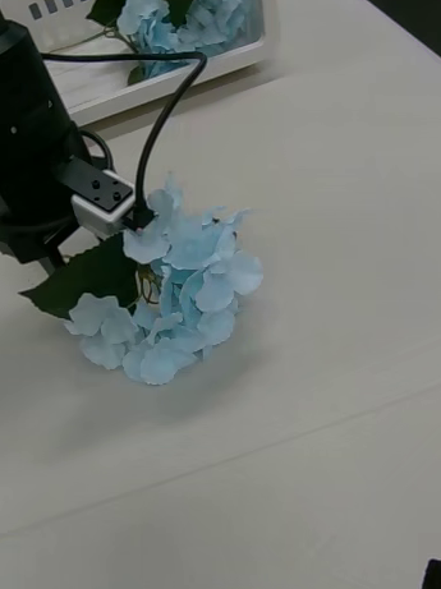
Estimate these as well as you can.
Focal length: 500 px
Input: Q: distance between the spot at 26,496 and the blue flower near 171,302 (centimeters)? Just the number.
Output: 18.4
Input: Find out if the blue flower near 171,302 is farther than 80 cm from the camera
Return a boolean.
Output: false
Input: Find the distance between the spot at 239,115 and the camera. [centimeters] Just the number.
Output: 61.8
Input: Depth reading at the spot at 405,68 (centimeters)? Just the number.
Output: 61.5
Input: Can you measure the spot at 67,150 to the spot at 53,41 (centimeters)? Just the number.
Output: 52.4
Input: The spot at 53,41 vs the spot at 67,150: is the first one nearer the camera? Return a boolean.
Output: false
